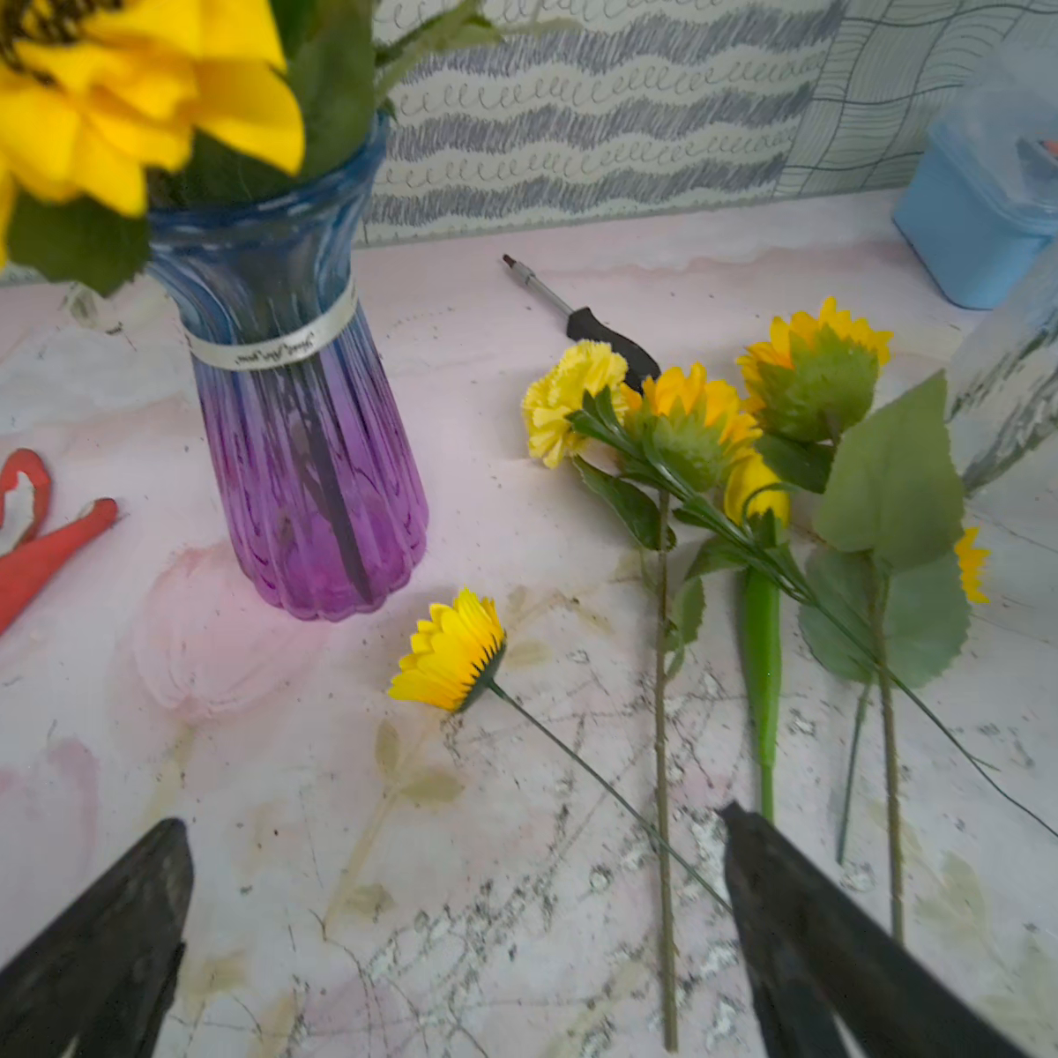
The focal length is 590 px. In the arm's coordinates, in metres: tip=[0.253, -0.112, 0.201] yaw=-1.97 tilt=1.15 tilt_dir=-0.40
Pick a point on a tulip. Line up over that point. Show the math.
Tulip: at (756, 486)
Spot straight below the gripper: (464, 956)
Gap right in the image: about 0.167 m
Gap up in the image: about 0.201 m
Image right, in the arm's axes = (cos(yaw), sin(yaw)) = (cos(-1.97), sin(-1.97)) = (-0.389, -0.921)
Image up, in the arm's axes = (-sin(yaw), cos(yaw)) = (0.921, -0.389)
Move = gap right * image right + gap up * image up = 0.167 * (-0.389, -0.921) + 0.201 * (0.921, -0.389) = (0.120, -0.232) m
Target = tip + move = (0.253, -0.112) + (0.120, -0.232) = (0.373, -0.344) m
Distance to move = sqrt(0.120^2 + (-0.232)^2) = 0.261 m
Lined up already (within 0.02 m)? 0.261 >= 0.02, so no
